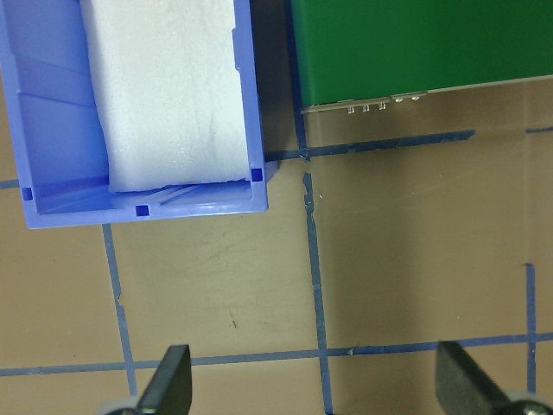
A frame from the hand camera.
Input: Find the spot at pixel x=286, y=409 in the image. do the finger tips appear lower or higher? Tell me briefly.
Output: In the image, the finger tips appear higher than the spot at pixel x=286, y=409.
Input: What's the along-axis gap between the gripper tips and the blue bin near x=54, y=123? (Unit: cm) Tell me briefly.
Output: Roughly 21.0 cm.
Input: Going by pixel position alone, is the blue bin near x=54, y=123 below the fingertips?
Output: No.
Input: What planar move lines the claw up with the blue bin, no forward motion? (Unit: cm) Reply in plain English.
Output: 21.4 cm to the left and 11.1 cm up in the gripper frame.
